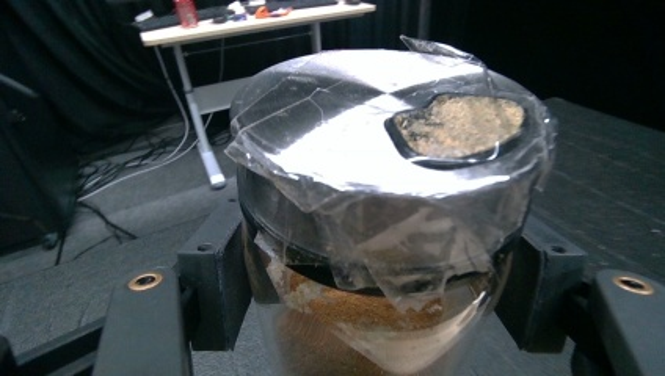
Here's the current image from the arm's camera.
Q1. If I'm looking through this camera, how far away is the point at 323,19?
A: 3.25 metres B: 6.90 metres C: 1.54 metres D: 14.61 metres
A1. C: 1.54 metres

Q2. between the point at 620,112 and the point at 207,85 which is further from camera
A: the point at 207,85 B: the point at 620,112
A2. A: the point at 207,85

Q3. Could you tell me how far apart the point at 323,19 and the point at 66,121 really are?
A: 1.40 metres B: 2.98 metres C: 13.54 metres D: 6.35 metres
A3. A: 1.40 metres

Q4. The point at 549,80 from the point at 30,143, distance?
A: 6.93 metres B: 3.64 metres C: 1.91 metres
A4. C: 1.91 metres

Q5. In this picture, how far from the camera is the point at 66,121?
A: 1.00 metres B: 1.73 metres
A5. B: 1.73 metres

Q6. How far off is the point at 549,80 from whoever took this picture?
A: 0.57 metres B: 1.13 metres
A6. B: 1.13 metres

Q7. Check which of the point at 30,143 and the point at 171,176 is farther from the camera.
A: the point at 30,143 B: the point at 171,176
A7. B: the point at 171,176

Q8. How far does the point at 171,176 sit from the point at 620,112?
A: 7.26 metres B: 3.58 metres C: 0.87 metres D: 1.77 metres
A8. D: 1.77 metres

